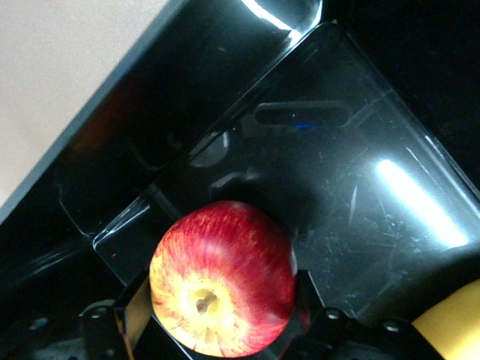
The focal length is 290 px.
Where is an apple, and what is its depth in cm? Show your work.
Position in the image: (221, 296)
Edges: (149, 279), (295, 279)
Size in pixels = 295 - 149 = 146 px
Real size ≈ 6.9 cm
Distance from the camera = focal length * real size / size in pixels = 290 * 6.9 / 146 = 13.7 cm
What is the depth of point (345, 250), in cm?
17.4
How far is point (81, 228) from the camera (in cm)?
17.7
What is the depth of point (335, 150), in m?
0.163
